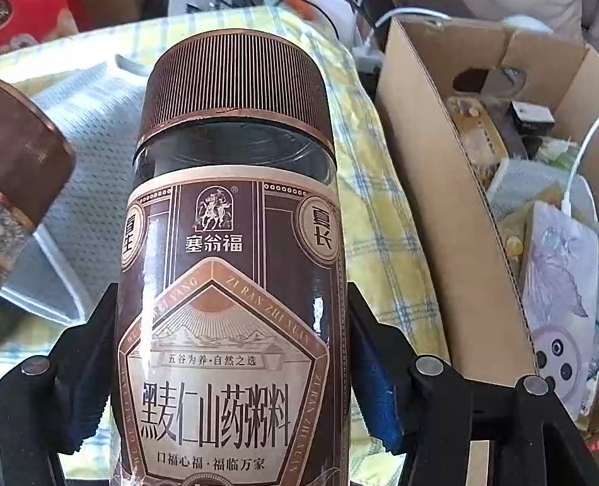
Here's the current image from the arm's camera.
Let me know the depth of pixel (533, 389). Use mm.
73 millimeters
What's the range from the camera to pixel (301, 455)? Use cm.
7.3 centimeters
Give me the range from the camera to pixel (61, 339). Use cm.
7.9 centimeters
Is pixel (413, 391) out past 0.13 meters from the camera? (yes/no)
no
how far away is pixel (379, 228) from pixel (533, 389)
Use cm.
17.8 centimeters
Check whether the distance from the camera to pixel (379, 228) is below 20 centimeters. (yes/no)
no
